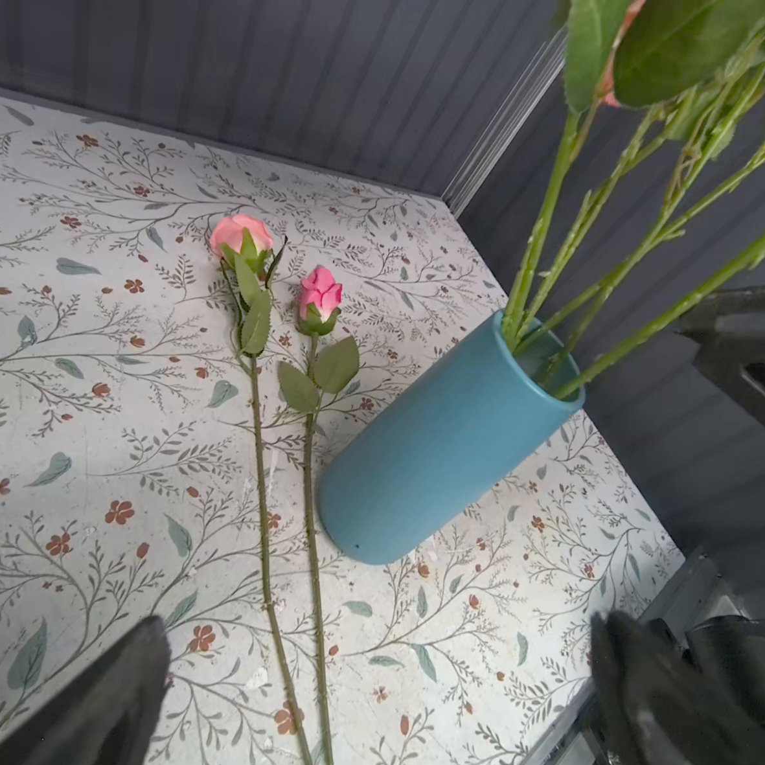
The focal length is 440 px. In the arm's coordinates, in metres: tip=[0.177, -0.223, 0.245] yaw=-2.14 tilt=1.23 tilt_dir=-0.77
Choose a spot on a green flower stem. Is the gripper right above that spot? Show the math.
Green flower stem: pixel (311, 419)
Going straight down, the gripper lands at: (179, 739)
Error right in the image ≈ 0.053 m
Error up in the image ≈ 0.226 m
Image right, in the arm's axes = (cos(yaw), sin(yaw)) = (cos(-2.14), sin(-2.14)) = (-0.539, -0.842)
Image up, in the arm's axes = (-sin(yaw), cos(yaw)) = (0.842, -0.539)
Move = error right · image right + error up · image up = 0.053 · (-0.539, -0.842) + 0.226 · (0.842, -0.539) = (0.162, -0.166) m
Goal = tip + move = (0.177, -0.223) + (0.162, -0.166) = (0.339, -0.389) m
Distance to move = √(0.162² + (-0.166)²) = 0.232 m
Lined up (within 0.02 m)? 0.232 ≥ 0.02, so no
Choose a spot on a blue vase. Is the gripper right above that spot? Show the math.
Blue vase: pixel (475, 416)
Going straight down, the gripper lands at: (179, 739)
Error right in the image ≈ 0.094 m
Error up in the image ≈ 0.128 m
Image right, in the arm's axes = (cos(yaw), sin(yaw)) = (cos(-2.14), sin(-2.14)) = (-0.539, -0.842)
Image up, in the arm's axes = (-sin(yaw), cos(yaw)) = (0.842, -0.539)
Move = error right · image right + error up · image up = 0.094 · (-0.539, -0.842) + 0.128 · (0.842, -0.539) = (0.057, -0.148) m
Goal = tip + move = (0.177, -0.223) + (0.057, -0.148) = (0.234, -0.371) m
Distance to move = √(0.057² + (-0.148)²) = 0.159 m
Lined up (within 0.02 m)? 0.159 ≥ 0.02, so no
